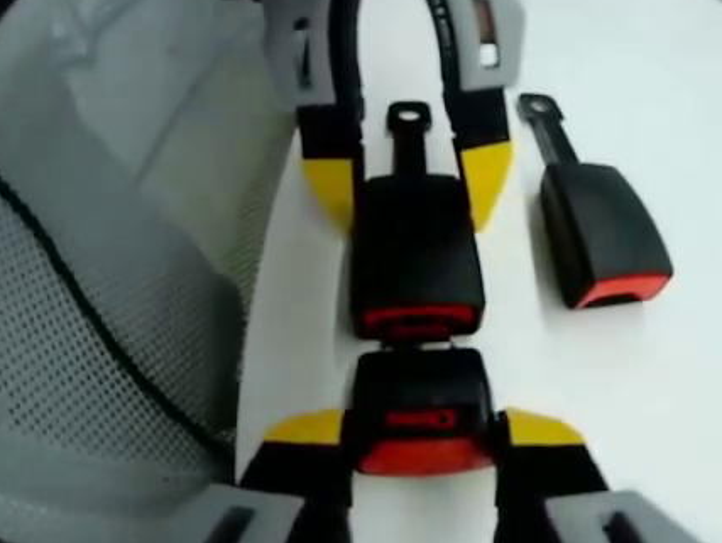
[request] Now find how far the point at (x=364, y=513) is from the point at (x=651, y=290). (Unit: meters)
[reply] Roughly 0.156 m in a straight line.
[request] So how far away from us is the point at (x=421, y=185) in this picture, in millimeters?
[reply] 156 mm or so.
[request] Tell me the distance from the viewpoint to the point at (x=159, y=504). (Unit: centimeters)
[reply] It's 11.2 cm away.
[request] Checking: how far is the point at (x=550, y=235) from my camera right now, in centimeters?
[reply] It's 15.4 cm away.
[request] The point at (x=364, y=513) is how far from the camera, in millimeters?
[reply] It's about 120 mm away.
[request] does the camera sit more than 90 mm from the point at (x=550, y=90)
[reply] yep
